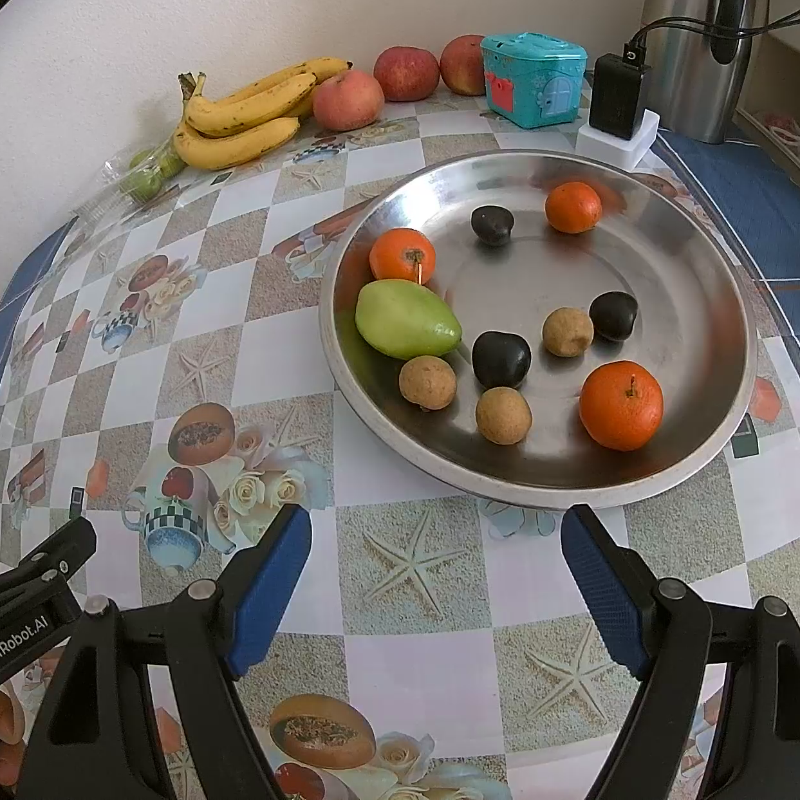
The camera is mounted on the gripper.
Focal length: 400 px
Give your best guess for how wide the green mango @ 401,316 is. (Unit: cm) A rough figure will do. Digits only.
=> 5
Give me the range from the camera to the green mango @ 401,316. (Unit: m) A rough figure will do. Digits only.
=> 0.18
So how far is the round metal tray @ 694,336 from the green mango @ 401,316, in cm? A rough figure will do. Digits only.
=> 16
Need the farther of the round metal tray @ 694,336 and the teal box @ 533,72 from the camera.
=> teal box
